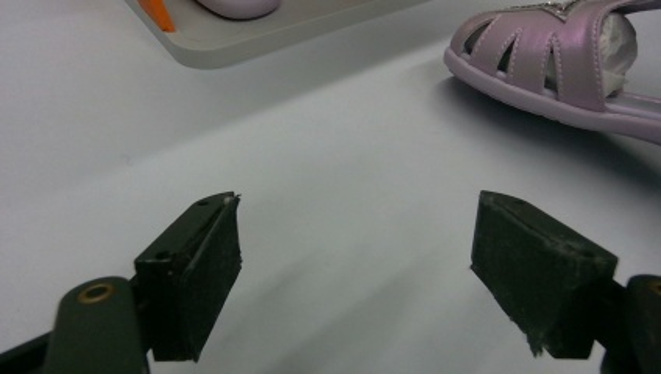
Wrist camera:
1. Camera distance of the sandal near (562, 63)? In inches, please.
6.0 inches.
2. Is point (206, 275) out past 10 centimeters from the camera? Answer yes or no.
No.
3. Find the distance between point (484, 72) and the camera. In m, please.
0.180 meters.
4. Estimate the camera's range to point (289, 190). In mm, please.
149 millimeters.
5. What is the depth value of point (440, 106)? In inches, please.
7.6 inches.
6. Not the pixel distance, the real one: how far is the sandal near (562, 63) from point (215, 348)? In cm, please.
18.4 centimeters.
